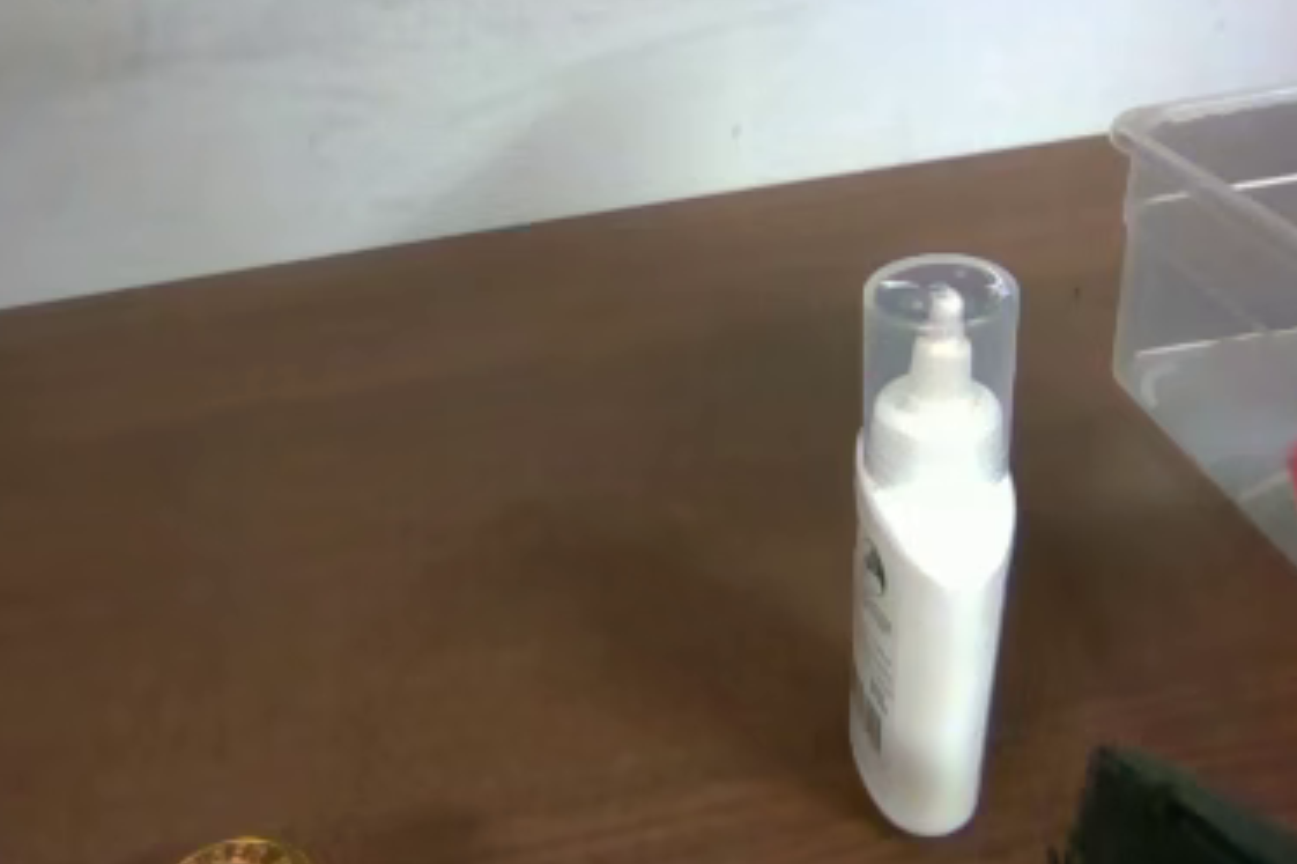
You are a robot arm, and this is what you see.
Query: More than 1.4 cm wide: is that true of the bottle seen at (934, 494)?
Result: Yep.
Query: What depth does the camera see the bottle seen at (934, 494) at? (Unit: cm) A rough figure will do. Tell me briefly.
Result: Looks like 22 cm.
